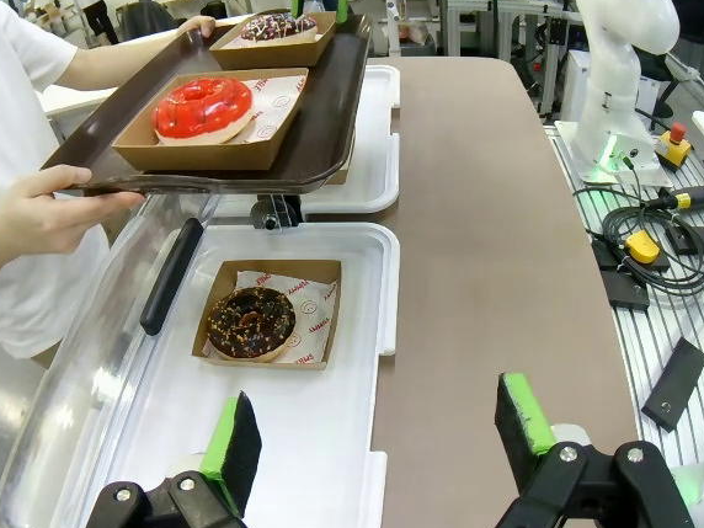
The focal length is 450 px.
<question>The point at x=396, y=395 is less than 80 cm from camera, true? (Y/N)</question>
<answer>Y.</answer>
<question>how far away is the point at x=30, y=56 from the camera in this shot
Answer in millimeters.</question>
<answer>The range from the camera to the point at x=30, y=56 is 487 mm.</answer>
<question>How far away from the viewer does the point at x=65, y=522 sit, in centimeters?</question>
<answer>Seen from the camera, the point at x=65, y=522 lies at a depth of 20.2 cm.</answer>
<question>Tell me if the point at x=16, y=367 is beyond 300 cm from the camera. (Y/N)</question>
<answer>N.</answer>
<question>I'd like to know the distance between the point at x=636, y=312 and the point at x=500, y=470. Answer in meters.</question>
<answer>A string stretched from the point at x=636, y=312 to the point at x=500, y=470 would measure 0.422 m.</answer>
